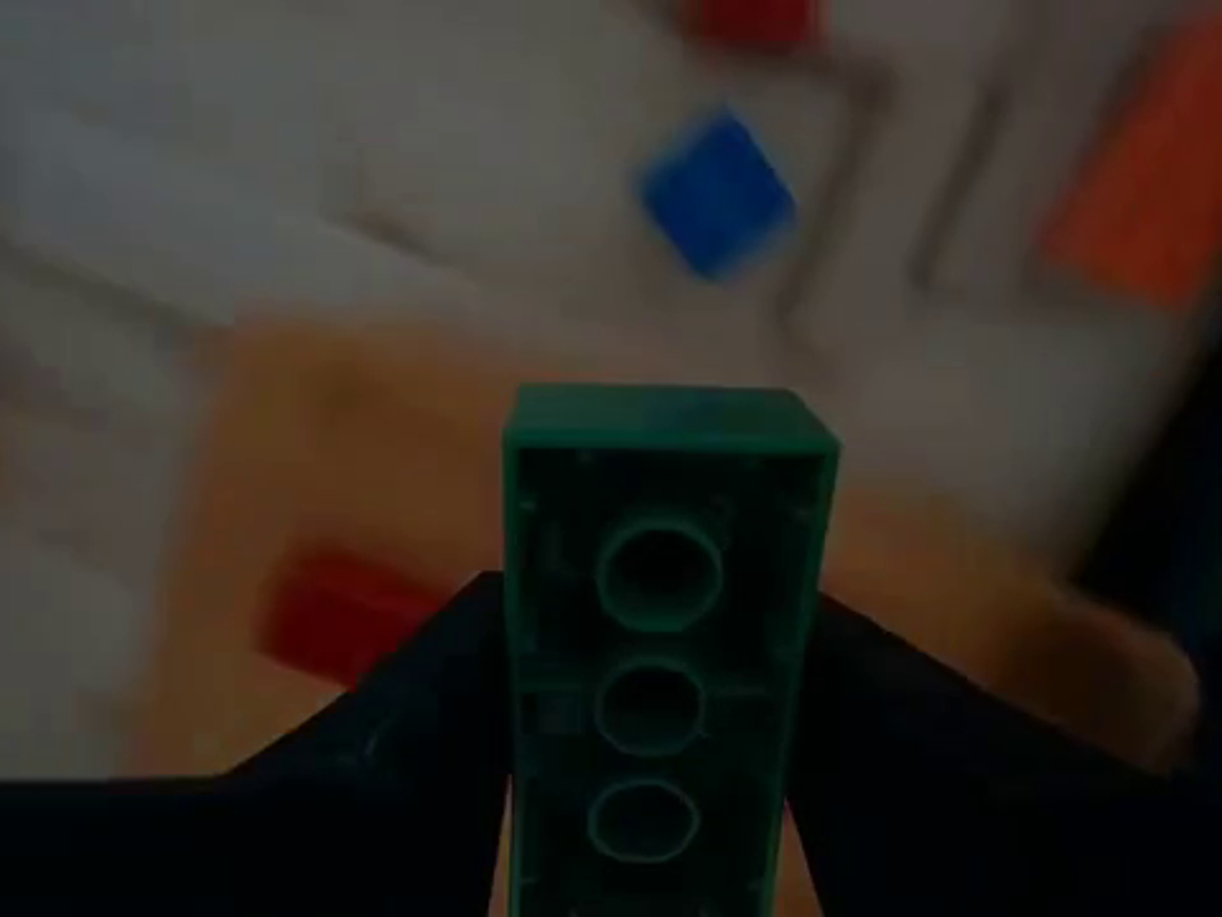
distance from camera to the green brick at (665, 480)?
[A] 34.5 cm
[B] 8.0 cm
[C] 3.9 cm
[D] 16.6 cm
B
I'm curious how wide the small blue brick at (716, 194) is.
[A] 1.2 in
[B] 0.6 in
A
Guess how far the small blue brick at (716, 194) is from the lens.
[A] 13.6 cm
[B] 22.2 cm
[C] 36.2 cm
B
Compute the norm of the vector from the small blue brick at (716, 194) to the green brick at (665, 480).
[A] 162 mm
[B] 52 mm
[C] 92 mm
A
